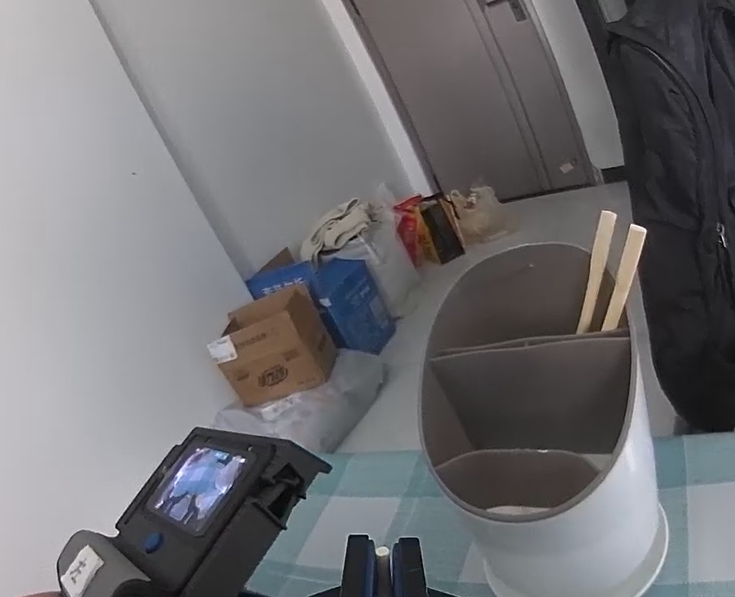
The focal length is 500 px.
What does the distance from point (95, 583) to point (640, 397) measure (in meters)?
0.233

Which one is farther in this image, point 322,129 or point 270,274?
point 322,129

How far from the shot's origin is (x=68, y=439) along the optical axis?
0.946 metres

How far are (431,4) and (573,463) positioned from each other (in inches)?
98.31

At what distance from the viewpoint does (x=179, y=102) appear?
1.432 m

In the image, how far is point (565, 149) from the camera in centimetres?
226.7

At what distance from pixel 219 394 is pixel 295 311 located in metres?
0.335

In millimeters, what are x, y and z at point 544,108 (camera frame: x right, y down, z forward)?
(821, -957, 2210)

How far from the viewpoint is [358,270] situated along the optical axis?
5.014 feet

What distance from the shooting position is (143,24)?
4.374 ft

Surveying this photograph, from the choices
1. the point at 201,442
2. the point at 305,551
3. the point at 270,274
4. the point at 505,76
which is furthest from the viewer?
the point at 505,76

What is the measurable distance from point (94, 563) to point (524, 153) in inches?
99.49

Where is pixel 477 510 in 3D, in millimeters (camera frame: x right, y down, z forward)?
(47, 90, 198)

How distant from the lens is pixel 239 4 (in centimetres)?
173.5

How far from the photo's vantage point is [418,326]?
1.609m

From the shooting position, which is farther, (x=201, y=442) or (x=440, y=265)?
(x=440, y=265)

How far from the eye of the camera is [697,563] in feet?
0.681

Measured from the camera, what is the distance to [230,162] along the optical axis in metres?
1.577

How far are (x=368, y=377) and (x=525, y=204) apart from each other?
4.715ft

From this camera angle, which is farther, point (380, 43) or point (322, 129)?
point (380, 43)

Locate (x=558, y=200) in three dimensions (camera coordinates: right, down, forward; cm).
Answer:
(87.2, -49.0, 221.0)

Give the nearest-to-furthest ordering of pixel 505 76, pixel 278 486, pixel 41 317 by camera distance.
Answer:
pixel 278 486 < pixel 41 317 < pixel 505 76

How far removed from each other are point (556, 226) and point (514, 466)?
6.181ft
